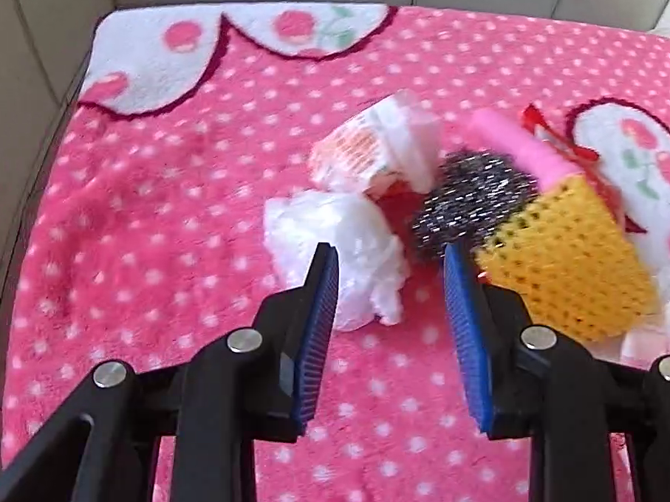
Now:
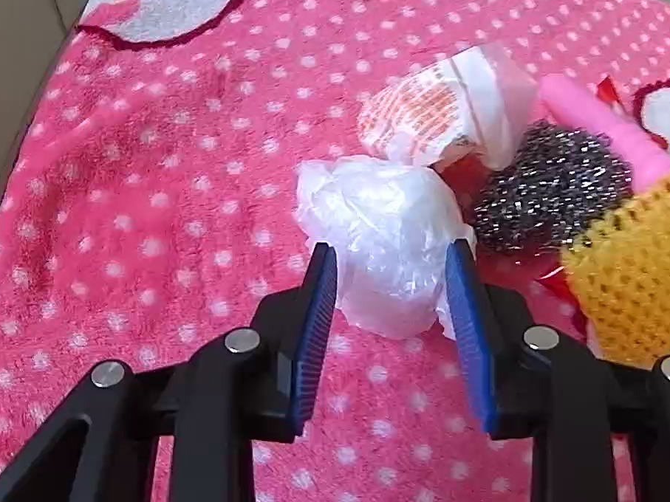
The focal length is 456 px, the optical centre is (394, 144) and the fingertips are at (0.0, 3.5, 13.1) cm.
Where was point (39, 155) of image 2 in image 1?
[56, 209]
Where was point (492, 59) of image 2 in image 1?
[402, 104]
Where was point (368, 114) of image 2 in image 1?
[314, 158]
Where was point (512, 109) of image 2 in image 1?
[422, 142]
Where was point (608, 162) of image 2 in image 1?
[511, 175]
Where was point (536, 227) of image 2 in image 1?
[460, 235]
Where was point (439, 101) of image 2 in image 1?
[365, 142]
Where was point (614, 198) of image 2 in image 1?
[519, 204]
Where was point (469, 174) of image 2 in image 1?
[402, 198]
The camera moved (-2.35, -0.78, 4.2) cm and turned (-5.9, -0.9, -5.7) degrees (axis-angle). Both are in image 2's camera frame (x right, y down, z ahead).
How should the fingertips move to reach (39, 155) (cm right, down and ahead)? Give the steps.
Same point in image 1: (56, 209)
Lens distortion: too large to triangulate
Depth by eye ≈ 15.2 cm
Right of the camera ≈ -15.3 cm
Down from the camera ≈ 0.5 cm
Offset = (right, down, depth) − fingertips = (-15.3, 0.5, 15.2) − (0.0, 3.5, 13.1) = (-15.3, -3.0, 2.1) cm
Would closing now pinch that exact spot? no
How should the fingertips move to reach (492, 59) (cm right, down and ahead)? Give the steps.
Same point in image 1: (402, 104)
Lens distortion: small
Corrected for the turn = (402, 104) rotated by (5.9, 0.9, 5.7) degrees = (416, 58)
Shift in x = 416 − 492 = -76 px
Pixels from centre = 416 − 394 = 22 px
Depth = (focal length × move right − pixels from centre × move ahead) ÷ shift = (456 × (-2.35) − 22 × 4.2) ÷ (-76) = (-1071.6 − 92.4) ÷ (-76) = -1164 ÷ (-76) = 15.3 cm
Right of the camera = (x − centre x) × depth ÷ focal length = (492 − 394) × 15.3 ÷ 456 = 3.3 cm
Down from the camera = (y − centre y) × depth ÷ focal length = (59 − 144) × 15.3 ÷ 456 = -2.9 cm
Offset = (right, down, depth) − fingertips = (3.3, -2.9, 15.3) − (0.0, 3.5, 13.1) = (3.3, -6.4, 2.2) cm
Would closing now pinch that exact spot? no
